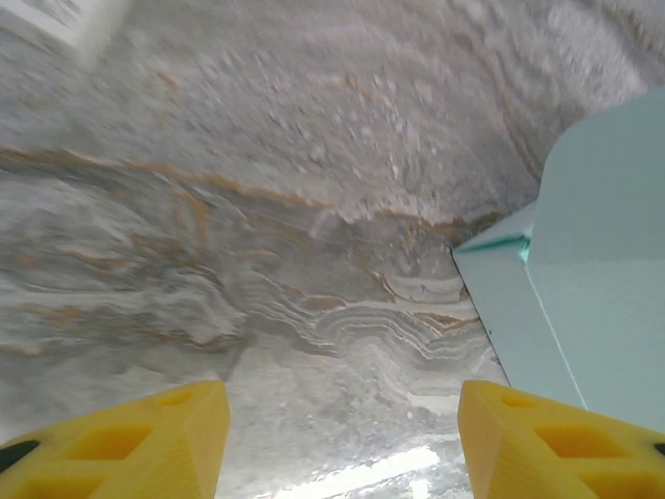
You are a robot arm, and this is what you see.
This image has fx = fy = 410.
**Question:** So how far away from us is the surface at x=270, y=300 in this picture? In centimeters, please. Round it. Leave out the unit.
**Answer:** 14

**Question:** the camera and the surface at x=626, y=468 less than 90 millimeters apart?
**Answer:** yes

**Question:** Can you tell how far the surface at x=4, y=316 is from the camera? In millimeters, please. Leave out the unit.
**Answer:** 115

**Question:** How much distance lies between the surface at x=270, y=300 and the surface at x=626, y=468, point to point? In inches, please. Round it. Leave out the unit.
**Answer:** 4

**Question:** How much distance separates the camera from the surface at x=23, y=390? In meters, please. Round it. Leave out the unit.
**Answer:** 0.12

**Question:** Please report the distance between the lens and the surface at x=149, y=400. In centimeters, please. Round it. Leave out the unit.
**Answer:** 8

